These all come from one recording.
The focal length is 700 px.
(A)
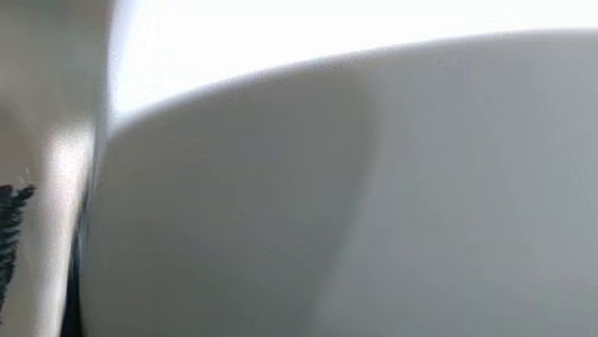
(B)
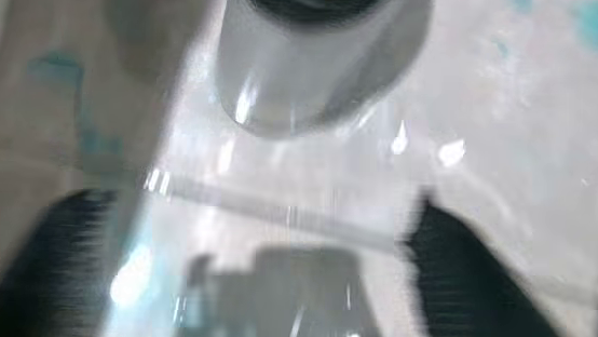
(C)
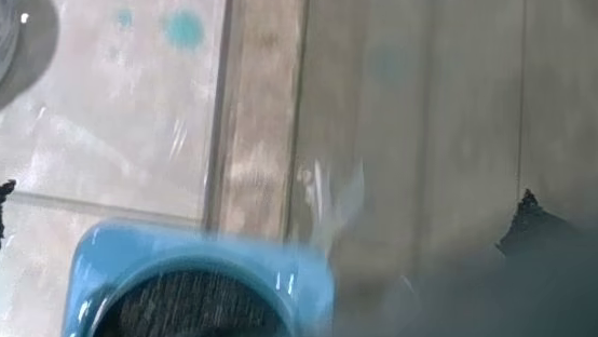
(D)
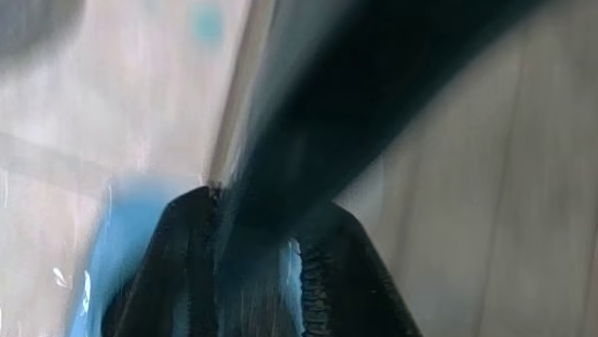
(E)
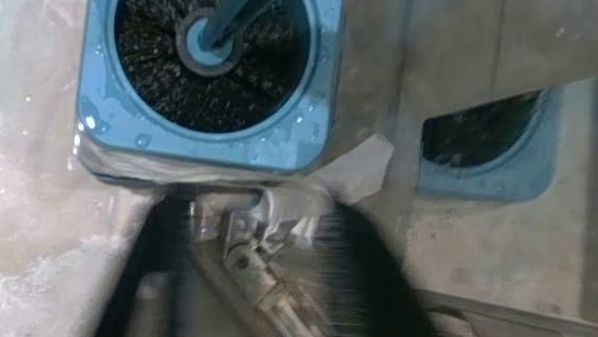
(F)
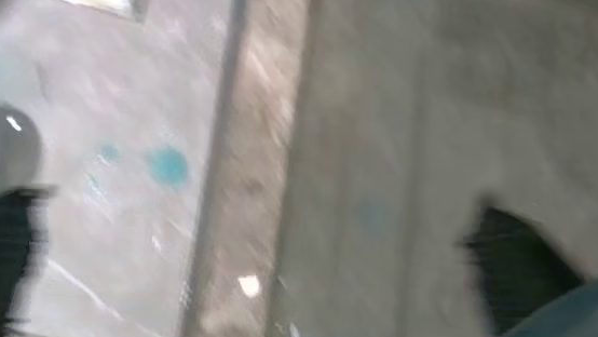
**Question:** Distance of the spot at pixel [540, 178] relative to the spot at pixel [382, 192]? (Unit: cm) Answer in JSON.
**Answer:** {"result_cm": 13.4}

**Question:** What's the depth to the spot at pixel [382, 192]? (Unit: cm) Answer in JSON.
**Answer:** {"result_cm": 50.5}

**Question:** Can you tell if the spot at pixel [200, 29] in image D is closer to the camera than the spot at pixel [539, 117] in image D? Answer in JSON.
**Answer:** {"result": true}

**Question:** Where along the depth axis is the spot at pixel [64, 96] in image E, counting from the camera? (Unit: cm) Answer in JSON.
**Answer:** {"result_cm": 43.2}

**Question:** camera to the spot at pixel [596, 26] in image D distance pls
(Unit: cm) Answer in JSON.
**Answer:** {"result_cm": 62.7}

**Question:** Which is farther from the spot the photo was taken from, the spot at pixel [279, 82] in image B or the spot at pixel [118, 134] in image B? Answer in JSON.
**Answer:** {"result": "spot at pixel [118, 134] in image B"}

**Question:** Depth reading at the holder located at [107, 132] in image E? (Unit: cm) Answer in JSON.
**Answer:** {"result_cm": 27.2}

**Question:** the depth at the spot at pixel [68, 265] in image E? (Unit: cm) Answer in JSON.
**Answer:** {"result_cm": 42.6}

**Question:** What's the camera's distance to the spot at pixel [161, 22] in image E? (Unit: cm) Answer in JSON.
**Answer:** {"result_cm": 28.7}

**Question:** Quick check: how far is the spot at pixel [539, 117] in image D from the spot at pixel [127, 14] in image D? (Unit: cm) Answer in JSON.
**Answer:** {"result_cm": 32.2}

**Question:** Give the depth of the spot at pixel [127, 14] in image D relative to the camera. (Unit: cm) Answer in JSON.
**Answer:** {"result_cm": 47.5}

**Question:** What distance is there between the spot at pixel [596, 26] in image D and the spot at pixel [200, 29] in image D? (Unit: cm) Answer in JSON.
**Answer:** {"result_cm": 33.7}

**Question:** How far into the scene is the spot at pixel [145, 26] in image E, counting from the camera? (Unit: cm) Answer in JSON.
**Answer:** {"result_cm": 28.4}

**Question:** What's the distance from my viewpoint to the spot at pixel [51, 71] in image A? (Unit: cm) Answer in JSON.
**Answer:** {"result_cm": 31.7}

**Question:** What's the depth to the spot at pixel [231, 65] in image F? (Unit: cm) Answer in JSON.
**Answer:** {"result_cm": 52.0}

